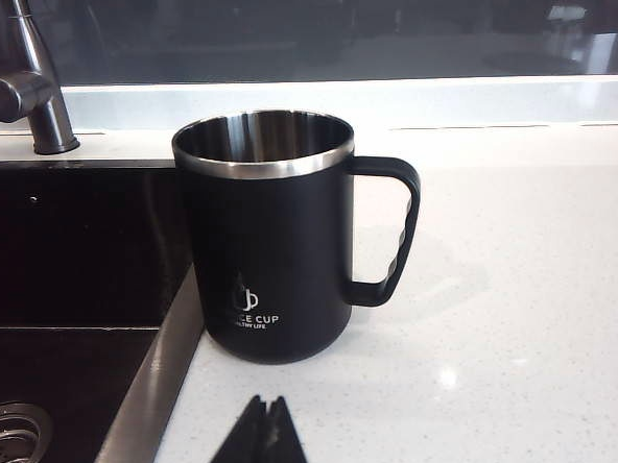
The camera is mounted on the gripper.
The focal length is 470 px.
Tell me how far into the scene the white counter seen at x=519, y=296 sits, measured from the camera. Round it.
Answer: 28 centimeters
What distance is the sink seen at x=68, y=254 from the camera at? Round it.
Answer: 52 centimeters
The spot at x=219, y=157 and the round drain strainer seen at x=6, y=436: which is further from the camera?
Answer: the round drain strainer seen at x=6, y=436
Checking: how far is the spot at x=134, y=77 from my camera right now? Round it.
Answer: 59 centimeters
what's the real distance the white counter seen at x=519, y=296 to the spot at x=330, y=398
Round it.
Answer: 14 centimeters
